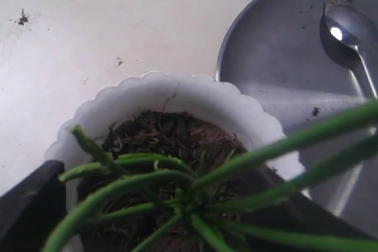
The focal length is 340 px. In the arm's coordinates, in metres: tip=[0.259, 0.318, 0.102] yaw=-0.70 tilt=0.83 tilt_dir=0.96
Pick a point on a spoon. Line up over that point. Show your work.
Spoon: pixel (345, 32)
Going straight down, the gripper lands at: (168, 226)
Gap right in the picture ~ 0.145 m
Gap up in the picture ~ 0.149 m
Picture right, in the arm's axes = (cos(yaw), sin(yaw)) = (cos(-0.70), sin(-0.70)) = (0.765, -0.644)
Picture up, in the arm's axes = (-sin(yaw), cos(yaw)) = (0.644, 0.765)
Move = gap right * picture right + gap up * picture up = 0.145 * (0.765, -0.644) + 0.149 * (0.644, 0.765) = (0.207, 0.021) m
Goal = tip + move = (0.259, 0.318) + (0.207, 0.021) = (0.466, 0.339) m
Distance to move = sqrt(0.207**2 + 0.021**2) = 0.208 m
Lined up before the move (within 0.02 m)? 0.208 >= 0.02, so no
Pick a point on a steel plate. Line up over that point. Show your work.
Steel plate: pixel (282, 47)
Going straight down, the gripper lands at: (168, 226)
Gap right in the picture ~ 0.095 m
Gap up in the picture ~ 0.139 m
Picture right, in the arm's axes = (cos(yaw), sin(yaw)) = (cos(-0.70), sin(-0.70)) = (0.765, -0.644)
Picture up, in the arm's axes = (-sin(yaw), cos(yaw)) = (0.644, 0.765)
Move = gap right * picture right + gap up * picture up = 0.095 * (0.765, -0.644) + 0.139 * (0.644, 0.765) = (0.162, 0.045) m
Goal = tip + move = (0.259, 0.318) + (0.162, 0.045) = (0.421, 0.363) m
Distance to move = sqrt(0.162**2 + 0.045**2) = 0.168 m
Lined up before the move (within 0.02 m)? 0.168 >= 0.02, so no
